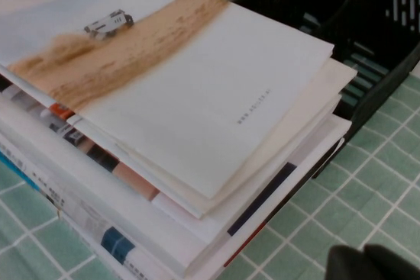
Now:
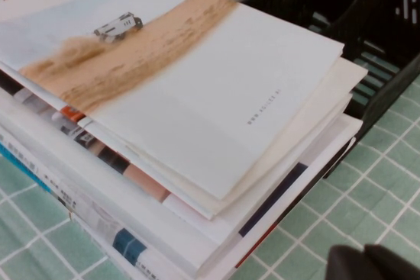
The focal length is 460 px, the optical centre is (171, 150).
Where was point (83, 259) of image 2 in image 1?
[71, 258]
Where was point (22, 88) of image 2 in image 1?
[11, 84]
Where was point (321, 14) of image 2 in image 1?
[311, 14]
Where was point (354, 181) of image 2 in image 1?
[343, 182]
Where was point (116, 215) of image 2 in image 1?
[104, 213]
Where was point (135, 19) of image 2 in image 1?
[126, 16]
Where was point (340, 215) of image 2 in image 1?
[329, 215]
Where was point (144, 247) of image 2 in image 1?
[133, 246]
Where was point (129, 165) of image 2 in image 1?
[118, 163]
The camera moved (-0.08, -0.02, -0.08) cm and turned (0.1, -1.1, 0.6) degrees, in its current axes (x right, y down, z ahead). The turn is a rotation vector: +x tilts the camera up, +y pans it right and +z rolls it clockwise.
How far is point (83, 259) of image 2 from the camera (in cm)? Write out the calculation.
In image 1: (71, 258)
Lens distortion: small
With the camera's turn undone = (71, 258) rotated by (-0.1, 1.1, -0.6) degrees = (81, 259)
Disparity in x = 81 - 83 = -2 px, too small to triangulate
Depth by eye ≈ 34.5 cm
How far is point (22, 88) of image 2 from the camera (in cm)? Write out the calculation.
In image 1: (11, 84)
Lens distortion: small
With the camera's turn undone = (11, 84) rotated by (-0.1, 1.1, -0.6) degrees = (20, 87)
Disparity in x = 20 - 22 = -2 px, too small to triangulate
Depth by eye ≈ 32.5 cm
